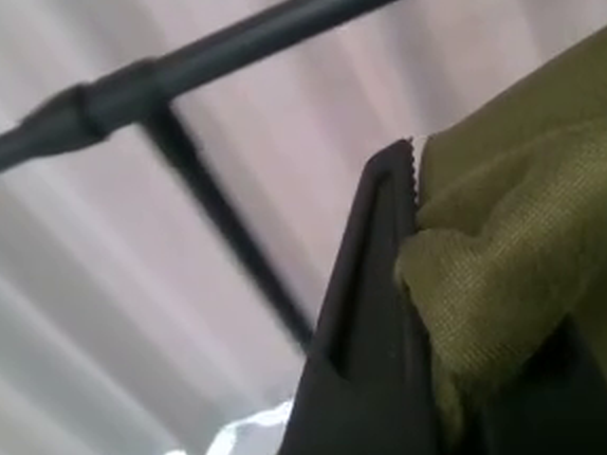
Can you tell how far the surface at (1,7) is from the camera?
approximately 93.9 cm

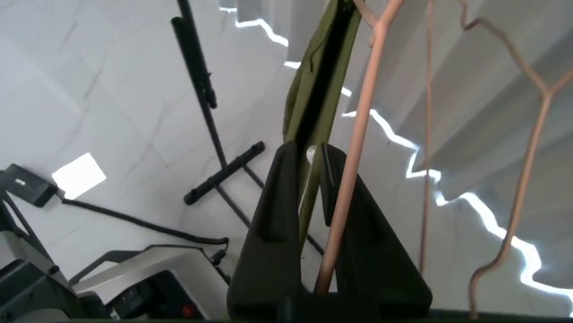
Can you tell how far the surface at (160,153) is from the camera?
approximately 121.2 cm

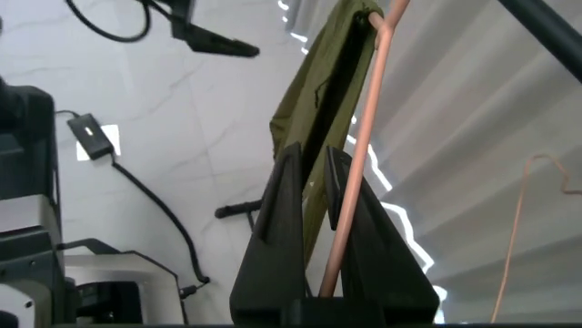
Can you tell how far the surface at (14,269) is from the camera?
approximately 38.9 cm

